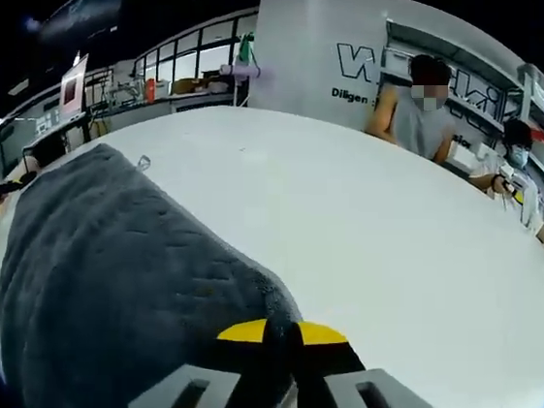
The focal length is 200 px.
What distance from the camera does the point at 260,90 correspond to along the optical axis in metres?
2.453

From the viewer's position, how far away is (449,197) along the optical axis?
1.091ft

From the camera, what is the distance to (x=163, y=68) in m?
3.975

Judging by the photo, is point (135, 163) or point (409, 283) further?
point (135, 163)

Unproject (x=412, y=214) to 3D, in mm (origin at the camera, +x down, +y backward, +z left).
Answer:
(11, -249, -207)

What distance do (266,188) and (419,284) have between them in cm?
21.6

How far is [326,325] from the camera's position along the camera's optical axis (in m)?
0.120

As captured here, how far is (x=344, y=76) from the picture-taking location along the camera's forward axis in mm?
1910

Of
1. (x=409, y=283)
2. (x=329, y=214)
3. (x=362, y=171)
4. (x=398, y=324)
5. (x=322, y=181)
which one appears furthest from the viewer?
(x=362, y=171)

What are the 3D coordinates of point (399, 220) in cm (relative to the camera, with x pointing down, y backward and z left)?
(1.9, -23.3, -16.8)

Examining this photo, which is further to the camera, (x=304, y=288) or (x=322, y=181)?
(x=322, y=181)

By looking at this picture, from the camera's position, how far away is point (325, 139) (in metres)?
0.528

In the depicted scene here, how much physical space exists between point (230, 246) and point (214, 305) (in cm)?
5.8

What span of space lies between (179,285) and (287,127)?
0.576m

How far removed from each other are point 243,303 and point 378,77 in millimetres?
2284

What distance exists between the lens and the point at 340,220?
0.734ft

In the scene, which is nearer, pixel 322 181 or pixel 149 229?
pixel 149 229

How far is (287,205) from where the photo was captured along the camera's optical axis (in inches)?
9.39

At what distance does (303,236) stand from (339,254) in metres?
0.040

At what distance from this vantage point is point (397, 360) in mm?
90

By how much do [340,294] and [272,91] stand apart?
2734 millimetres

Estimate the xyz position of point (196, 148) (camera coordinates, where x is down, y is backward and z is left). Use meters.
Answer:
(-0.117, -0.396, 0.158)

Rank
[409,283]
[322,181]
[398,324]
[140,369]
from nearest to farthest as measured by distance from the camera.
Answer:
[140,369]
[398,324]
[409,283]
[322,181]
